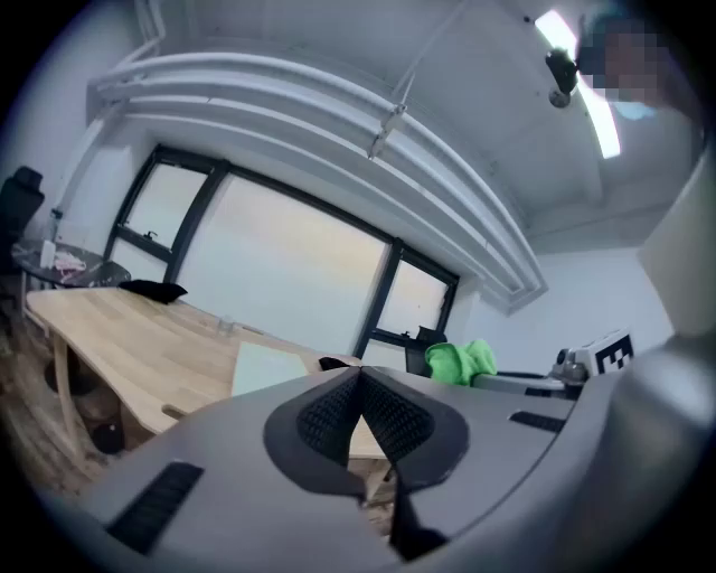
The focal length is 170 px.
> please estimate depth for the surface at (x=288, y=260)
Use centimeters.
124.1 centimeters
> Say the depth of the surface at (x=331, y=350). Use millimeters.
1366 millimeters
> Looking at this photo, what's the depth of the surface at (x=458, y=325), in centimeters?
154.8 centimeters
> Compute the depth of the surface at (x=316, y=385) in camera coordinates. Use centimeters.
8.1 centimeters
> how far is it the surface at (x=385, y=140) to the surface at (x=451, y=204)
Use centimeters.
62.1 centimeters
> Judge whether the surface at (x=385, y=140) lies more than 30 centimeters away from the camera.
yes
